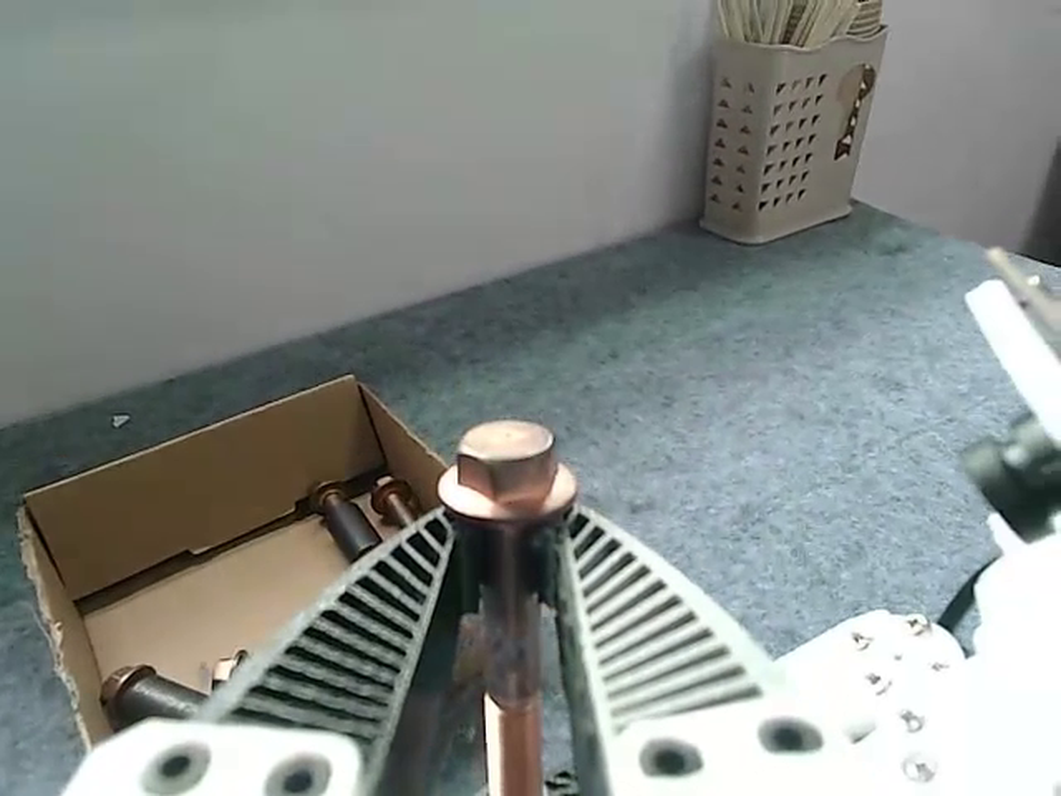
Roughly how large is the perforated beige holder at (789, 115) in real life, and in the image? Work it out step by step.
Real size ≈ 14.9 cm
Edges: (787, 234), (799, 48)
Apparent size = √((799 - 787)² + (234 - 48)²) = 186 px
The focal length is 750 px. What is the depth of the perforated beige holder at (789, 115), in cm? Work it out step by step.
Distance = focal length × real size / apparent size = 750 × 14.9 / 186 = 60.1 cm
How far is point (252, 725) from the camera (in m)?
0.08
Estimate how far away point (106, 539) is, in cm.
31.7
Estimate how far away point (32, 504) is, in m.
0.30
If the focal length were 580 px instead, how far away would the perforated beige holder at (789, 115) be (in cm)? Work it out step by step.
Distance = focal length × real size / apparent size = 580 × 14.9 / 186 = 46.5 cm
